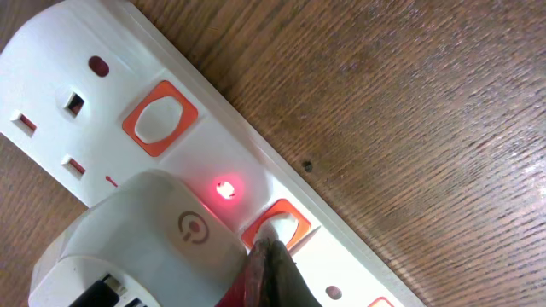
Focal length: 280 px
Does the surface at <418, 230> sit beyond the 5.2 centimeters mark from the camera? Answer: Yes.
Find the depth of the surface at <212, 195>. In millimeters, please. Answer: Looks like 98 millimeters.
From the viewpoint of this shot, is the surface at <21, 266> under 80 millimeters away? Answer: No.
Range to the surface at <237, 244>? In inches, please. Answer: Maybe 3.3 inches.
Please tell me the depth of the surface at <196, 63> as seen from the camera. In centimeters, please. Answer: 10.7 centimeters.
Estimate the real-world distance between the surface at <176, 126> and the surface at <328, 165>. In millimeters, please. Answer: About 60 millimeters apart.
